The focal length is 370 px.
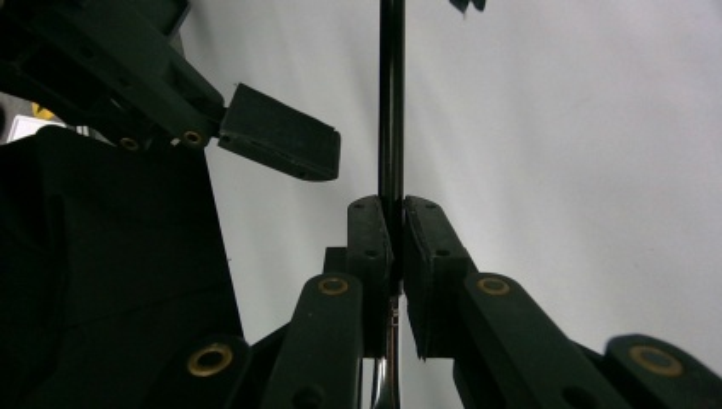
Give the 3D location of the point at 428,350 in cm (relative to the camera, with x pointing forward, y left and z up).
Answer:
(8.0, -1.5, -3.1)

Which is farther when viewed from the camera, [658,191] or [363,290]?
[658,191]

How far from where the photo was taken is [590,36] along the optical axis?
0.180 meters

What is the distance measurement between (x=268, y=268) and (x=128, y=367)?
110 millimetres

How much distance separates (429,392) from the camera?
6.93 inches

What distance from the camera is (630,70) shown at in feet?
0.566

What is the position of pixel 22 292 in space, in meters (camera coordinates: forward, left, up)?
(0.211, 0.193, -0.050)

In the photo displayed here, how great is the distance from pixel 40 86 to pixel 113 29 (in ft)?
0.090

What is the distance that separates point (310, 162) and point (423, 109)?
0.305 ft

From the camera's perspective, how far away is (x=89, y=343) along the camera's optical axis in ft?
0.715

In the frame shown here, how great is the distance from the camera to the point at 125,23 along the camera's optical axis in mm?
103

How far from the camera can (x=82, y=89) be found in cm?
11.0

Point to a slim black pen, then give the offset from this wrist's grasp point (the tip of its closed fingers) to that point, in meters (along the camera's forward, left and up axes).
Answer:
(390, 103), offset (-0.026, 0.002, 0.032)

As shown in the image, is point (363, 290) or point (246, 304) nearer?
point (363, 290)

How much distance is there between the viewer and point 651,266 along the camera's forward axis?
159 mm

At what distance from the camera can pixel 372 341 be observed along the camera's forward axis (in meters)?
0.080

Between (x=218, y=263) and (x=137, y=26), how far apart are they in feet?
0.597
